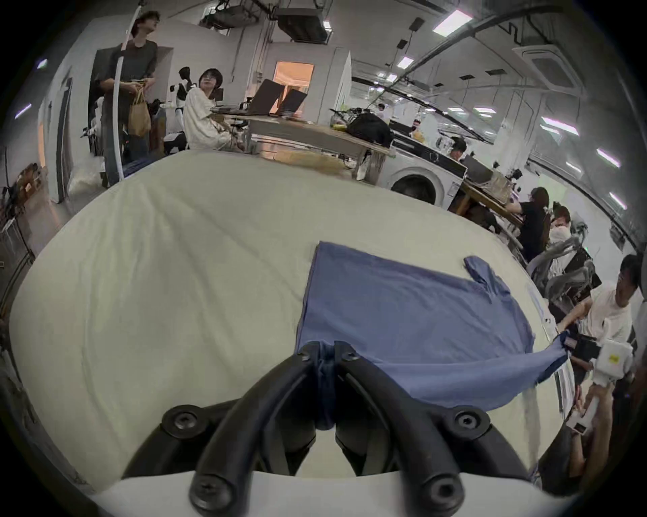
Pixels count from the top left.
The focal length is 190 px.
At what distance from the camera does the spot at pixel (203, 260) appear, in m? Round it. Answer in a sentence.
The camera is 0.27 m from the spot at pixel (203, 260).
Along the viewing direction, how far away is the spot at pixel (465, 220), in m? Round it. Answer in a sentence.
The spot at pixel (465, 220) sits about 0.90 m away.
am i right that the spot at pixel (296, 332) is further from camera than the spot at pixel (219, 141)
no
